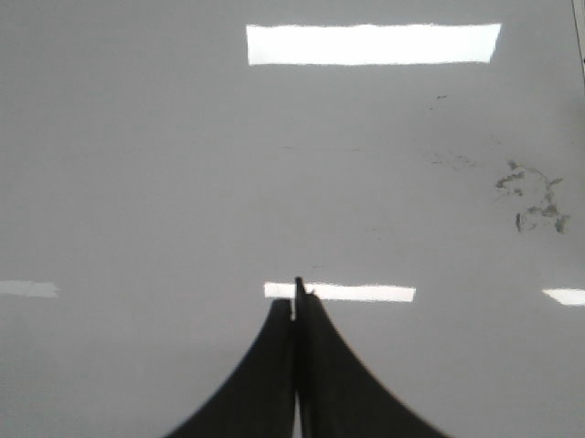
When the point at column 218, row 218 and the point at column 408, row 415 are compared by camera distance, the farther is the point at column 218, row 218.
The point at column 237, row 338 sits 34 centimetres from the camera.
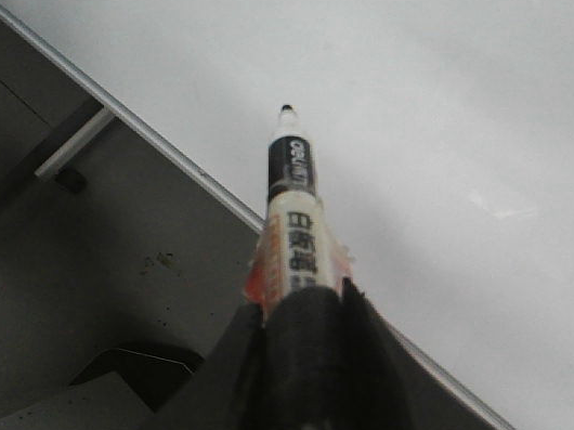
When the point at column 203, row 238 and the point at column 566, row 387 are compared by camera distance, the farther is the point at column 203, row 238.
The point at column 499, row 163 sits 29 centimetres from the camera.
